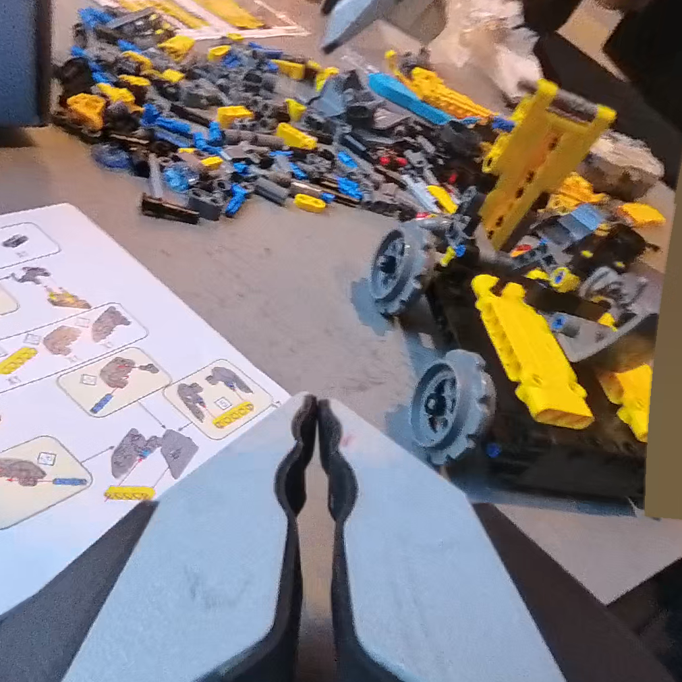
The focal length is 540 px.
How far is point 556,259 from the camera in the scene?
0.902 ft

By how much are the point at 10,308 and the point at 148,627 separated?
0.139m

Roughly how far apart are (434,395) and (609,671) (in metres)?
0.128

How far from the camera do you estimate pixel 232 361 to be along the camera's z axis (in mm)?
193

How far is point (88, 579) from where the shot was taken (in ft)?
0.240

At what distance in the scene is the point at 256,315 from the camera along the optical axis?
0.220m

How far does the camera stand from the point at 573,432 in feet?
0.613

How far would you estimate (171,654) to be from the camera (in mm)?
62

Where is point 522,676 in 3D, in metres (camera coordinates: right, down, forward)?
(0.022, 0.042, 0.061)

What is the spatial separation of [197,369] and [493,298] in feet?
0.380

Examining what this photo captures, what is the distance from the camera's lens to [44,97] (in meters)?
0.235

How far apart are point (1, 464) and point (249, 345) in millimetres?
96

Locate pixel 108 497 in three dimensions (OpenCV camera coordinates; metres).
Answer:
(-0.061, 0.041, 0.134)

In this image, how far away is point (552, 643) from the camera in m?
0.066

